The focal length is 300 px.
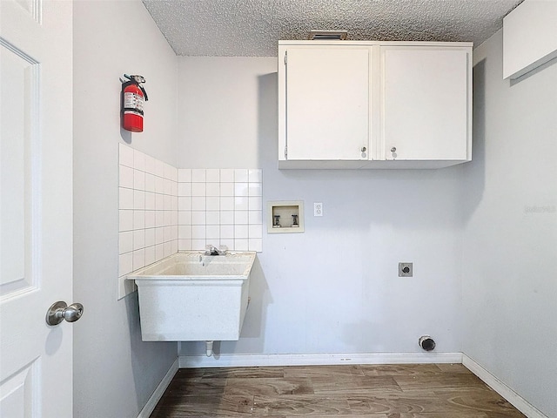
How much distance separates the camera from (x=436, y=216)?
232 centimetres

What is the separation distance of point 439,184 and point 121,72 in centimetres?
221

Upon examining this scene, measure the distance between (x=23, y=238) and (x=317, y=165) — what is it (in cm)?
165

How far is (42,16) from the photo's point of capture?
0.76 metres

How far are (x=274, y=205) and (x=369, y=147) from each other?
2.67ft

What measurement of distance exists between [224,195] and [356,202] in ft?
3.29

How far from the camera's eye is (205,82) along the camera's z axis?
2.28 m

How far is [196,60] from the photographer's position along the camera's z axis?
227 centimetres

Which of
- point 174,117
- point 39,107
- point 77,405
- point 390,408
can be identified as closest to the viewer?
point 39,107

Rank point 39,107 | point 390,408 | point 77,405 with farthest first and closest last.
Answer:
point 390,408, point 77,405, point 39,107

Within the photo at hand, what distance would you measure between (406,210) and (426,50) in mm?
1088

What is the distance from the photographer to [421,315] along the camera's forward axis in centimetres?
233

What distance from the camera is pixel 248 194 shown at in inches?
90.4

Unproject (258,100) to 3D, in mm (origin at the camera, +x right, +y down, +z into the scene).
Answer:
(-148, -819, 2291)

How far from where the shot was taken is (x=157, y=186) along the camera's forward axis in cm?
190

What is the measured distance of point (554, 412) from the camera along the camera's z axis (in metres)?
1.55

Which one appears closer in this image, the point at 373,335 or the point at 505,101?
the point at 505,101

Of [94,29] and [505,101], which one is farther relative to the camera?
[505,101]

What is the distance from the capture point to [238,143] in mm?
2297

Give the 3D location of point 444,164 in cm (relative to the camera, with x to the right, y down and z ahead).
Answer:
(113, -31, 207)

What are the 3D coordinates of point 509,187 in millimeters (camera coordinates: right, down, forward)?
(1412, -130, 1852)

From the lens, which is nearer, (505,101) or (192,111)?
(505,101)

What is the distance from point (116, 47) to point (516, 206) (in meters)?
2.32
